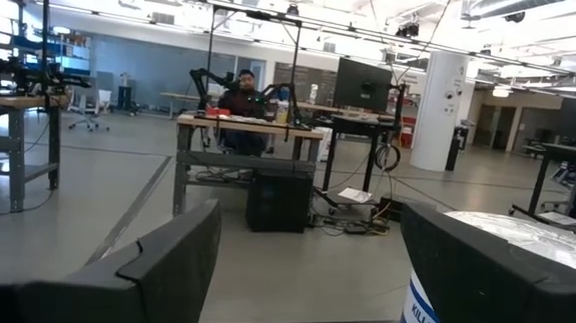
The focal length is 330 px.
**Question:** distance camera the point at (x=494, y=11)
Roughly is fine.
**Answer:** ~405cm

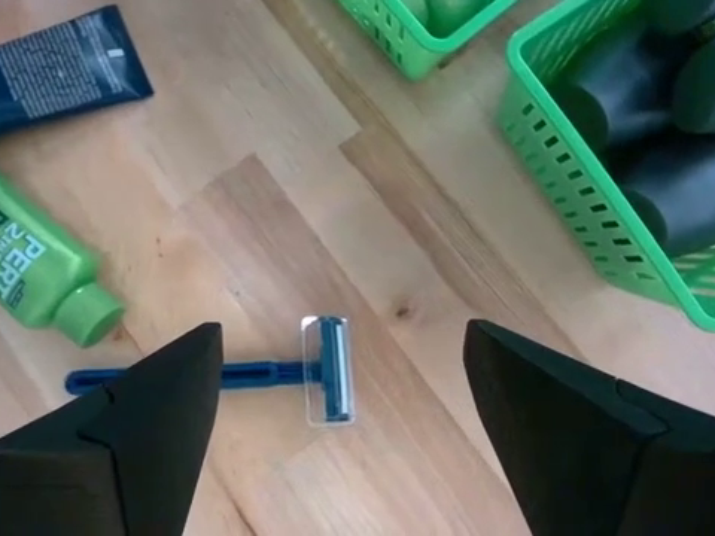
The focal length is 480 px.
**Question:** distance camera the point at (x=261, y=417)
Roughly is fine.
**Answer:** ~20cm

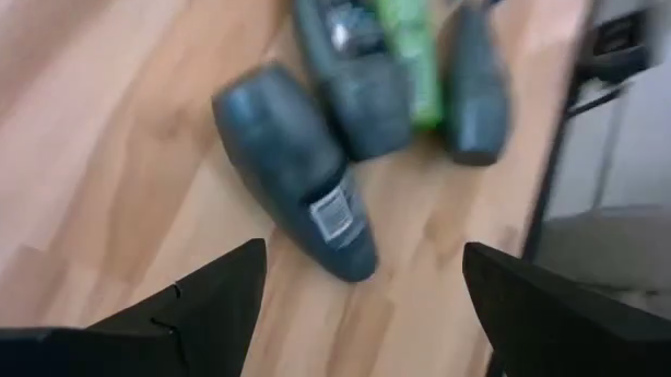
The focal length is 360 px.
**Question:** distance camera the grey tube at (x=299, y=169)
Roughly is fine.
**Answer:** ~15cm

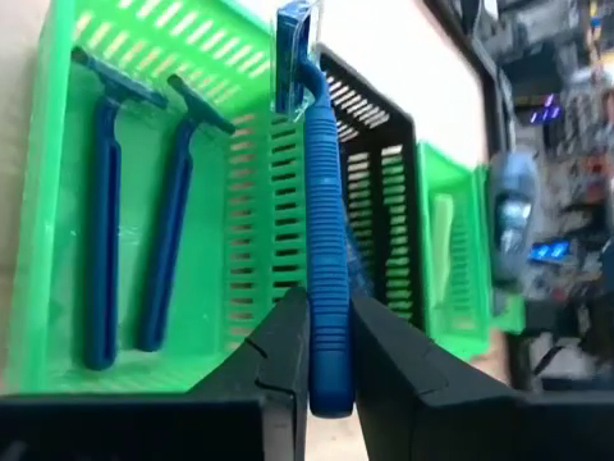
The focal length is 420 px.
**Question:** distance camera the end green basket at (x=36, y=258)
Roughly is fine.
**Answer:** ~10cm

